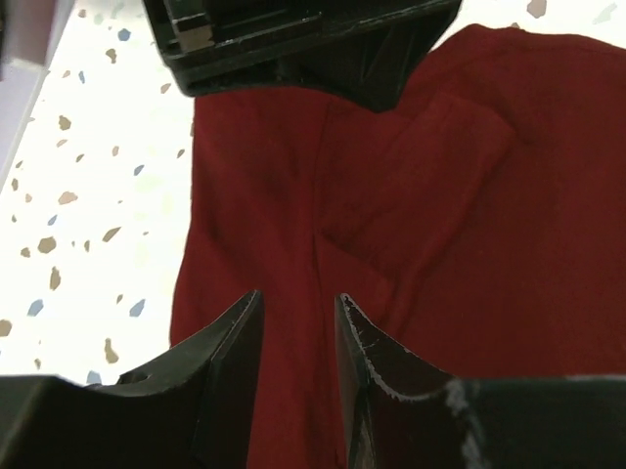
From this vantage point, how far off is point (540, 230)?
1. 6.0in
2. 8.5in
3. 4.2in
2
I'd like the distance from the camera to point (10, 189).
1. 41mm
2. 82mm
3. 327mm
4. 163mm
3
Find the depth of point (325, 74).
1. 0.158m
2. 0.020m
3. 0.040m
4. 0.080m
1
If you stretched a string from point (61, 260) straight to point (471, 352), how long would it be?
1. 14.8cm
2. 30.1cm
2
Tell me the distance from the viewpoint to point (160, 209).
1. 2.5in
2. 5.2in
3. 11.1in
3
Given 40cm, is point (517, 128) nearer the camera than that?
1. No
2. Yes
2
